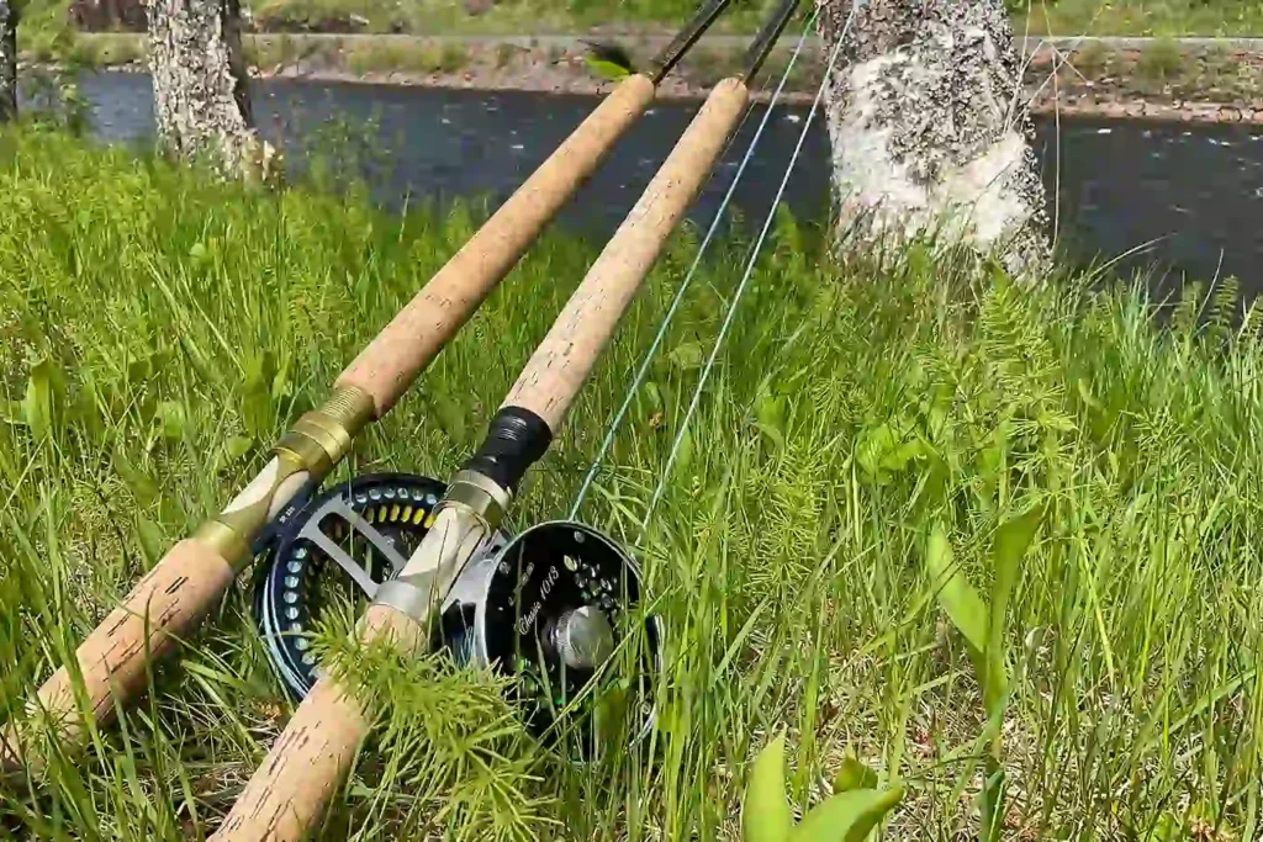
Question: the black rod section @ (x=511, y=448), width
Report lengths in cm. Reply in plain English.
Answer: 3.0 centimeters or so.

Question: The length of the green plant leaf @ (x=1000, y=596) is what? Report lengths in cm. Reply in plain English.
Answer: My estimate is 9.1 centimeters.

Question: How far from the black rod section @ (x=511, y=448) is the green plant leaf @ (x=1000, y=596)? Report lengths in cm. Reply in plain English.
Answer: About 28.2 centimeters, straight-line.

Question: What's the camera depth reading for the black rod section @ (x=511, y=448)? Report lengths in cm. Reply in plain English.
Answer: It's 96.2 centimeters away.

